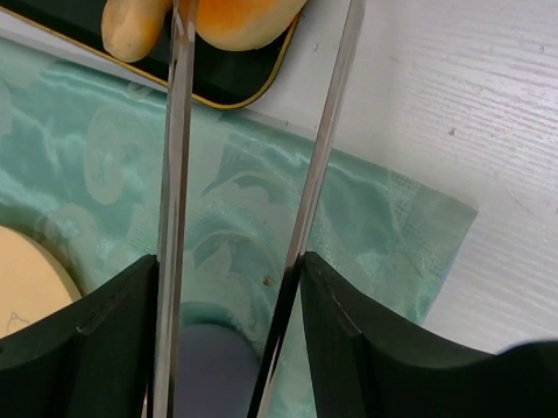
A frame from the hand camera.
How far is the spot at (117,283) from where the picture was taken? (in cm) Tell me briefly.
The distance from the camera to the spot at (117,283) is 11.1cm.
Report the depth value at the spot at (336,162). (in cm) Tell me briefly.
In camera coordinates, the spot at (336,162) has a depth of 24.5cm.
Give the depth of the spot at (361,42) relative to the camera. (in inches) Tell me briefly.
The distance between the lens and the spot at (361,42) is 9.5in.
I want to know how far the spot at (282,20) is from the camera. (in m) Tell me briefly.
The spot at (282,20) has a depth from the camera of 0.219m.
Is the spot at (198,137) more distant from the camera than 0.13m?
yes
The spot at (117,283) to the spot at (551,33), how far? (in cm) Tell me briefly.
Taking depth into account, the spot at (117,283) and the spot at (551,33) are 21.3cm apart.
